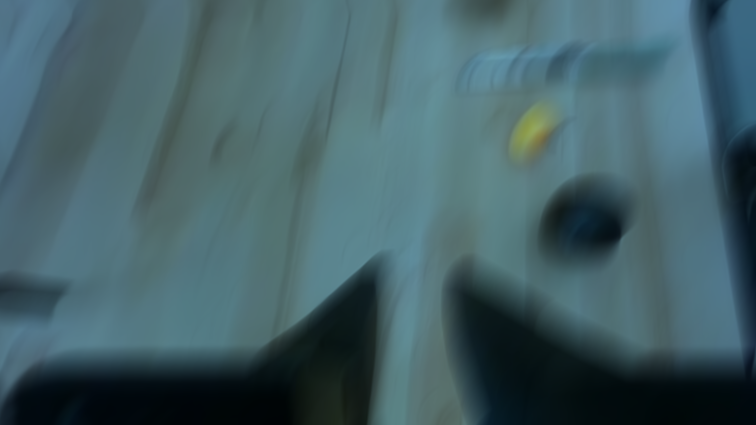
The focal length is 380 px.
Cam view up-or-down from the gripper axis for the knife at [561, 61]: up
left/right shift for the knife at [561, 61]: 16.2 centimeters to the right
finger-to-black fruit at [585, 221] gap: 21.2 centimeters
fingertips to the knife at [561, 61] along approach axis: 29.6 centimeters
